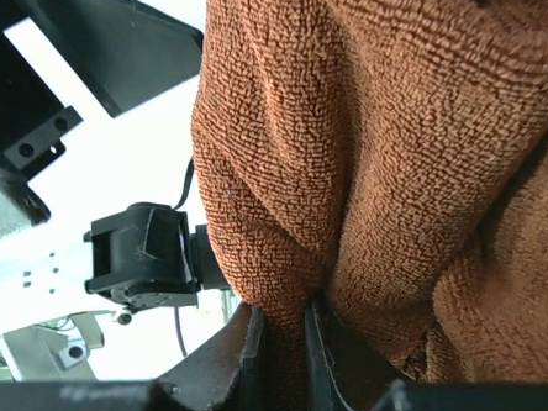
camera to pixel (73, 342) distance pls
roughly 932 mm
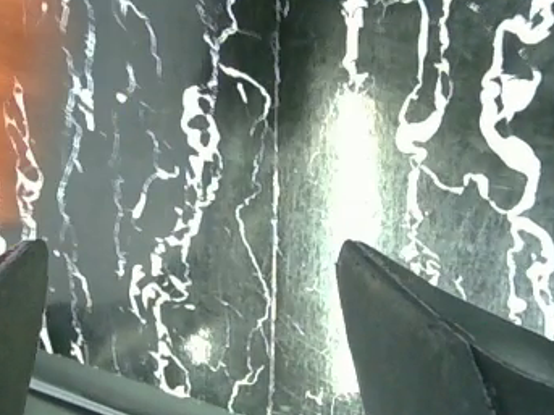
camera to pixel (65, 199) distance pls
roughly 439 mm
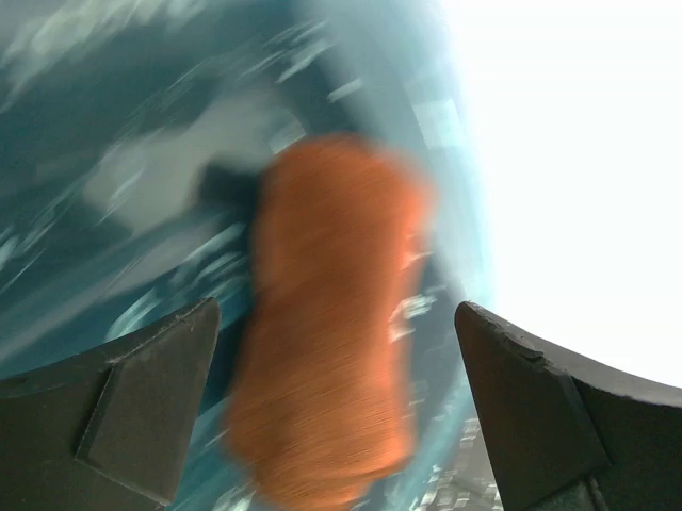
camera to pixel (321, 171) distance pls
roughly 193 mm
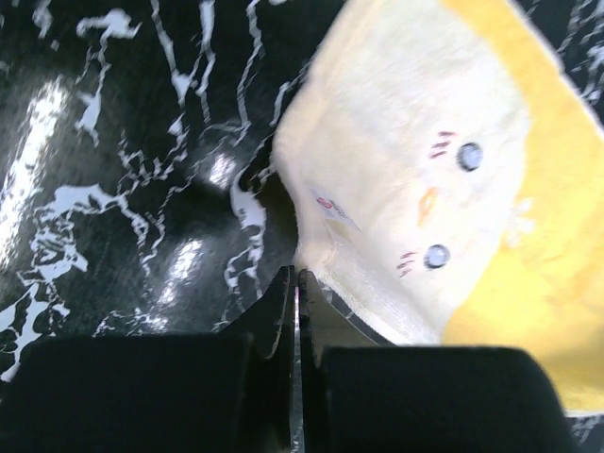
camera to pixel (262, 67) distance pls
roughly 184 mm
